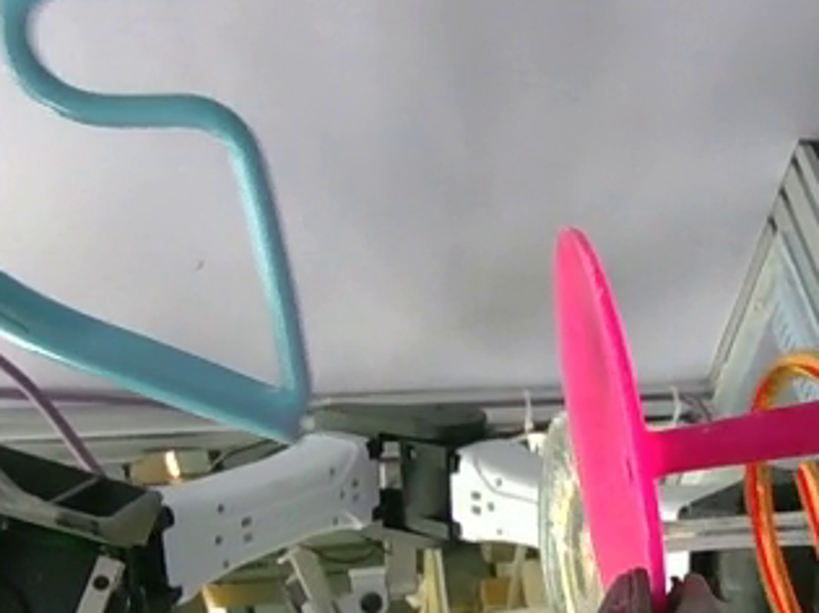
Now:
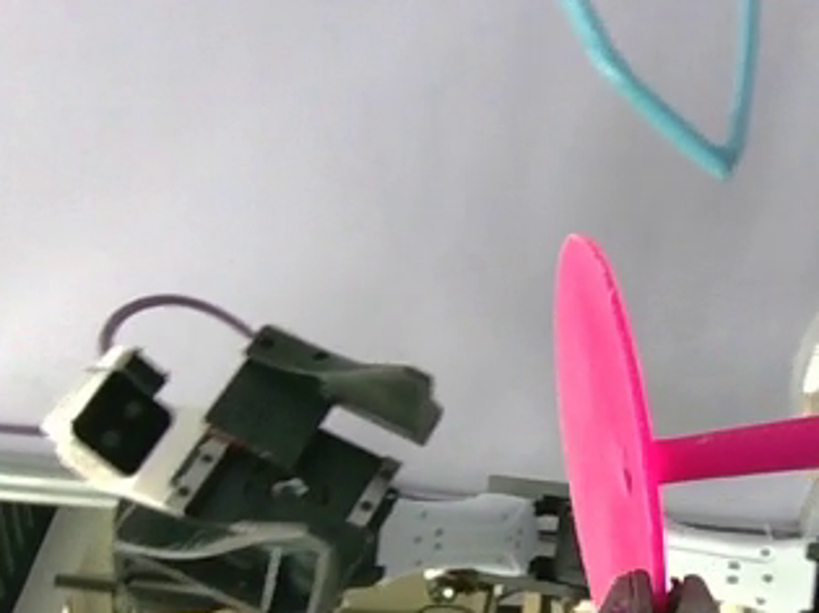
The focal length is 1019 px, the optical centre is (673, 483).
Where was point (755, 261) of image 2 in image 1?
[614, 111]
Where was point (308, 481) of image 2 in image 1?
[4, 593]
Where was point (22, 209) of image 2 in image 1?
out of view
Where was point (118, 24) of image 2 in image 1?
out of view
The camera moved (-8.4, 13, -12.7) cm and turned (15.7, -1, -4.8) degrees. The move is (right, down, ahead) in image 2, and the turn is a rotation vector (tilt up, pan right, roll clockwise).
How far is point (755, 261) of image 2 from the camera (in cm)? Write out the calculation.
In image 1: (614, 111)
Lens distortion: small
With the camera's turn undone = (614, 111) rotated by (-15.7, 1, 4.8) degrees = (653, 403)
Shift in y = 403 - 261 = 142 px
Pixels from centre = 403 - 483 = -80 px
Depth = (focal length * move down - pixels from centre * move ahead) / shift = (1019 * 13 - (-80) * (-12.7)) / 142 = (13247 - 1016) / 142 = 12231 / 142 = 86.1 cm
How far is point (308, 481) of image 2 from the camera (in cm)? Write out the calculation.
In image 1: (4, 593)
Lens distortion: too large to triangulate
Depth by eye: about 51.0 cm
